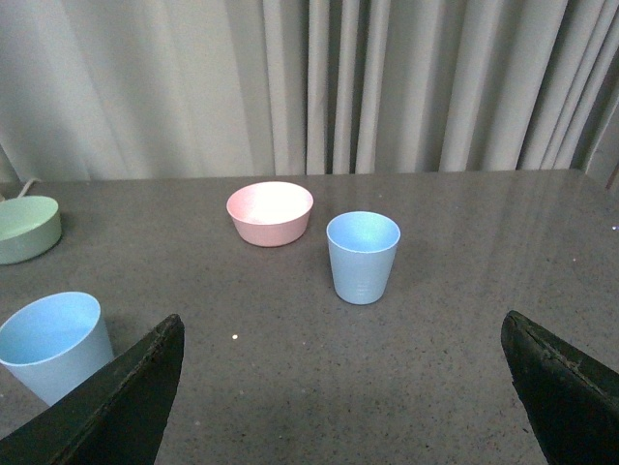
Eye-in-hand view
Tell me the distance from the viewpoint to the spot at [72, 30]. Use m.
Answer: 0.577 m
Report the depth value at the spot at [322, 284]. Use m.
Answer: 0.460 m
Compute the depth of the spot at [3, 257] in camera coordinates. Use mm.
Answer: 494 mm
